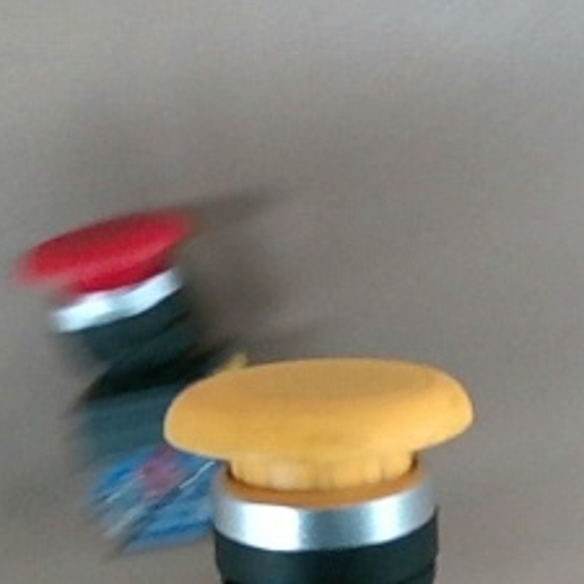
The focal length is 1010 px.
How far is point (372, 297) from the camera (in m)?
0.267
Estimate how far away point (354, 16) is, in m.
0.244
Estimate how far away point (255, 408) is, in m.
0.128
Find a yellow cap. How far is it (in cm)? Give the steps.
Location: (302, 426)
Opposite edges: (167, 424), (468, 424)
Size in pixels = 468 - 167 = 301 px
True size: about 3.9 cm
Depth = focal length * true size / size in pixels = 1010 * 3.9 / 301 = 13.1 cm
